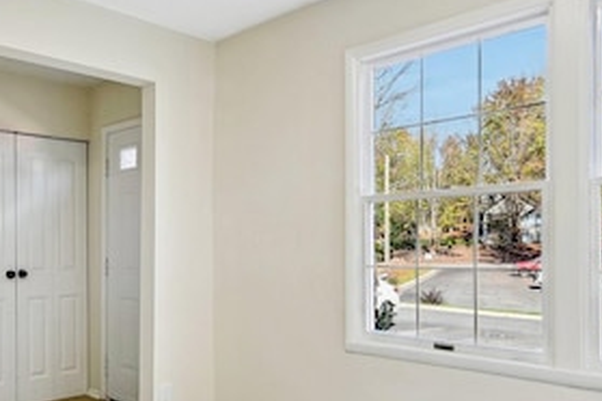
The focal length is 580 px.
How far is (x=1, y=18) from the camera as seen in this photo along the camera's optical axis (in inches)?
101

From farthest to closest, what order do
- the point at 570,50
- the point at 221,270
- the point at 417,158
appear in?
the point at 221,270
the point at 417,158
the point at 570,50

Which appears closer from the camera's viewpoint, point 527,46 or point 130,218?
point 527,46

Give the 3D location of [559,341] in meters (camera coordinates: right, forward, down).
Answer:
(0.94, 2.45, 0.55)

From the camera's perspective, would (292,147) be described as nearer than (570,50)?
No

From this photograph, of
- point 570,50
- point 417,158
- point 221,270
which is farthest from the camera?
point 221,270

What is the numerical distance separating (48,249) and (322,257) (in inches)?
89.8

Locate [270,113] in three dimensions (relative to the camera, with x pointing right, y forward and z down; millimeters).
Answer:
(-202, 3401, -487)

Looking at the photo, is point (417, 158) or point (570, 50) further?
point (417, 158)

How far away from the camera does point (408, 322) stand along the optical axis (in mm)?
2916

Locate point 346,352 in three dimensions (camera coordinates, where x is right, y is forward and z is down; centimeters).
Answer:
(20, 300, 77)

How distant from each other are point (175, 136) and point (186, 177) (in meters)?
0.25

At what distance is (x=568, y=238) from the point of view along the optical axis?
8.11 ft

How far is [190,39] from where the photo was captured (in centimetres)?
357

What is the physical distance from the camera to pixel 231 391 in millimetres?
3472

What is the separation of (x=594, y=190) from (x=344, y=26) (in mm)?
1376

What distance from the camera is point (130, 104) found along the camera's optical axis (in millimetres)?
4216

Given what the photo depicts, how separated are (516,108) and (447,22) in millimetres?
474

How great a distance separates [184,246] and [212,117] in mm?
841

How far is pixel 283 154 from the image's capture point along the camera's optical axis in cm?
332

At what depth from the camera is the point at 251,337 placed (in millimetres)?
3408

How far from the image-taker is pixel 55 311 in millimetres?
4185

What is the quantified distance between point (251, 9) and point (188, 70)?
1.79 ft
